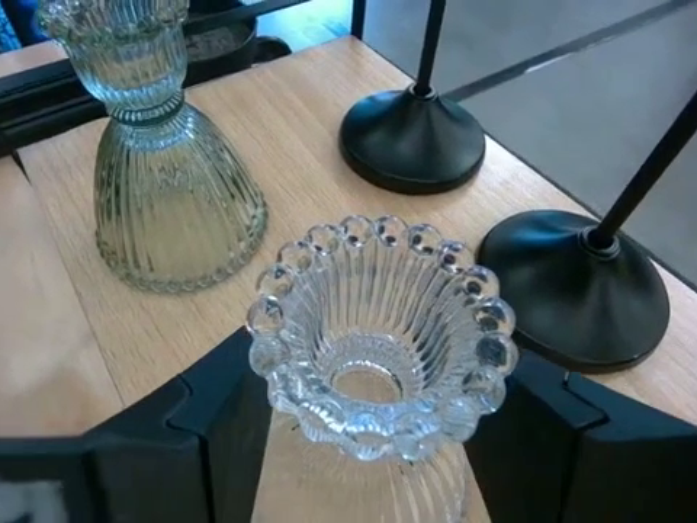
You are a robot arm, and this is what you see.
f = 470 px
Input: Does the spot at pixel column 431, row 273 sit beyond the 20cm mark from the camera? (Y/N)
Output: N
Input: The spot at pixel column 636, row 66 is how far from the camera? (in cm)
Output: Its depth is about 216.8cm.
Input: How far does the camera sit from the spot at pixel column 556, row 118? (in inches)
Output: Estimated at 74.6in.
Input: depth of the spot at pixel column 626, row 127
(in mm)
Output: Approximately 1881mm.
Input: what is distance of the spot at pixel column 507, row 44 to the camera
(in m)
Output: The spot at pixel column 507, row 44 sits about 2.238m away.
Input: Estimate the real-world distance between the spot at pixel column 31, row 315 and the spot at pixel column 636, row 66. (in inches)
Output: Close to 100.4in.
